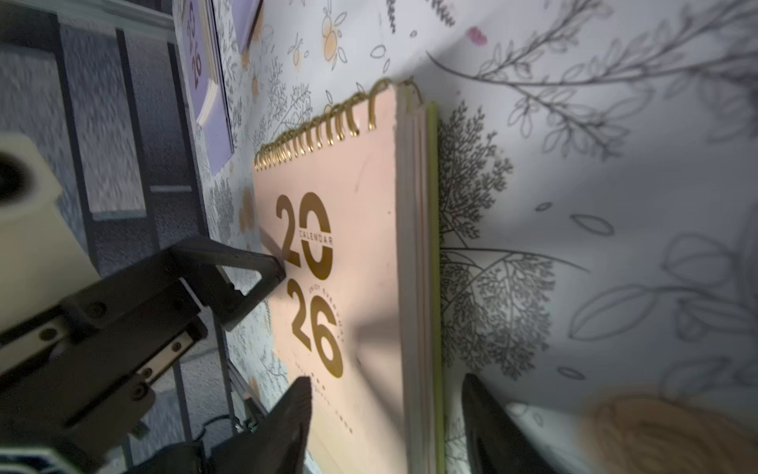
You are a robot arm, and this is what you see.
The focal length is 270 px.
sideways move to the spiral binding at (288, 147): left 2 inches
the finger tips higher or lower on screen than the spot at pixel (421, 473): higher
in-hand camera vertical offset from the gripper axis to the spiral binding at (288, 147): up 3 inches
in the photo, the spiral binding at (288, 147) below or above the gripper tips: above
